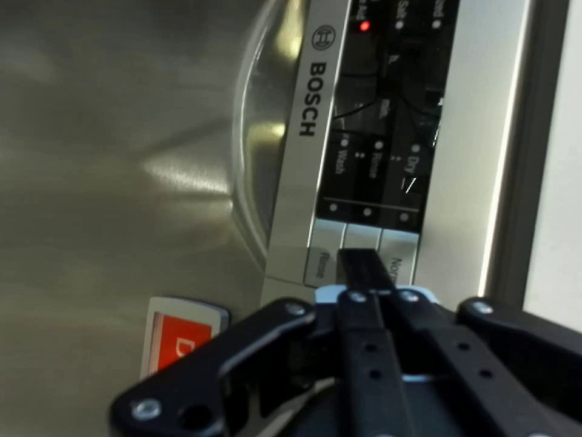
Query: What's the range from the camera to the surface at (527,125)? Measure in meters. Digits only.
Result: 0.178
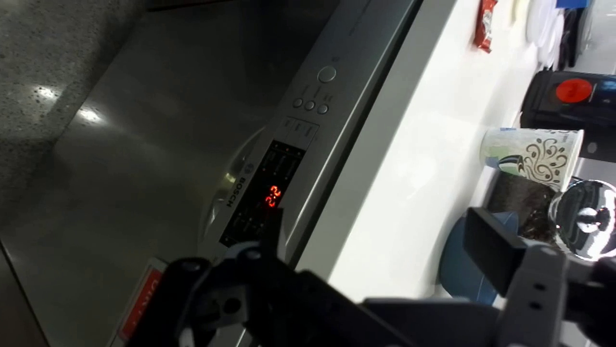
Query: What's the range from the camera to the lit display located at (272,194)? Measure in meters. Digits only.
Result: 0.356
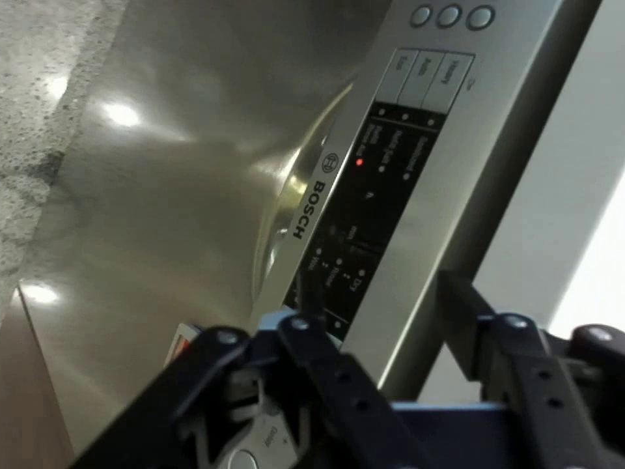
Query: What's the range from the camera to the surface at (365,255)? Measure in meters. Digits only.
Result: 0.240
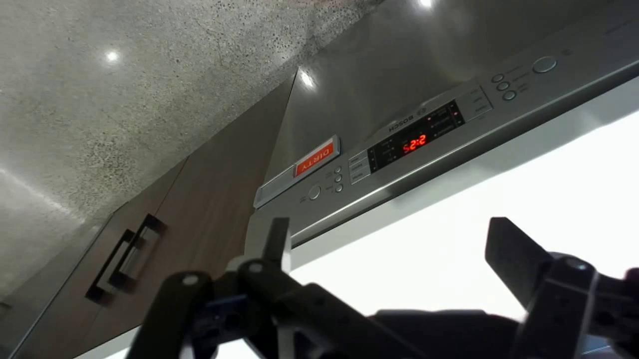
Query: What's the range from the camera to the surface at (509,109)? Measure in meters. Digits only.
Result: 0.360
